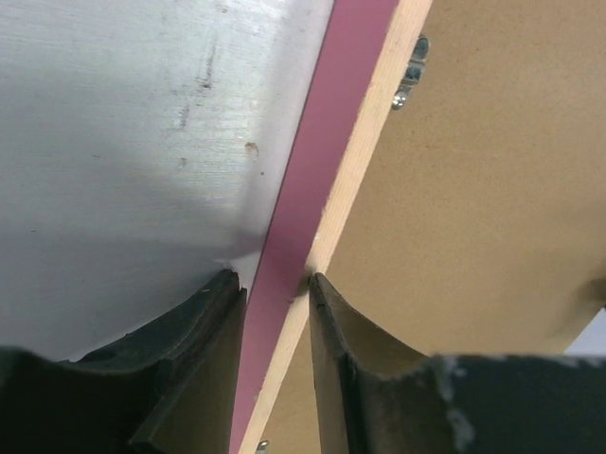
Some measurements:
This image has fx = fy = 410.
Say the depth of the spot at (174, 409). Roughly is fine. Spell it out.
Answer: Seven centimetres.
How do the spot at (357, 337) and the spot at (340, 193) compare, which is closer to the camera?
Answer: The spot at (357, 337).
For this photo, is the spot at (233, 176) or the spot at (384, 146) closer to the camera?
Answer: The spot at (233, 176).
Is the separation between the spot at (311, 142) and the camera under 7 centimetres?
Answer: Nope.
